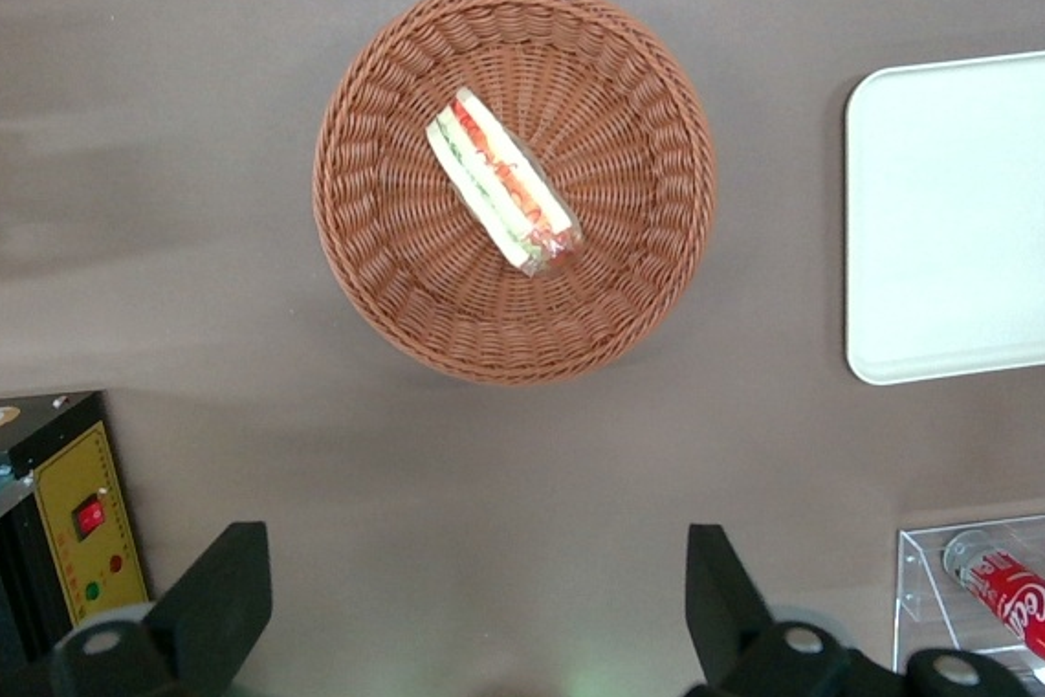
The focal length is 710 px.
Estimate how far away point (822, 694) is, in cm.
9.3
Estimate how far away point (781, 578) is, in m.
0.676
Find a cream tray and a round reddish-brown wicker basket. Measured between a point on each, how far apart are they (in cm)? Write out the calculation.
Cream tray: pixel (990, 215), depth ~ 59.5 cm
Round reddish-brown wicker basket: pixel (385, 224), depth ~ 56.2 cm
Difference across the image ~ 50.2 cm
Depth difference = 59.5 - 56.2 = 3.3 cm
Total distance = sqrt(difference across the image**2 + depth difference**2) = sqrt(50.2**2 + 3.3**2) = 50.3 cm
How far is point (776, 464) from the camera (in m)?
0.645
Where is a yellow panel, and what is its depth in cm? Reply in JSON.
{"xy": [83, 527], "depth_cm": 54.5}
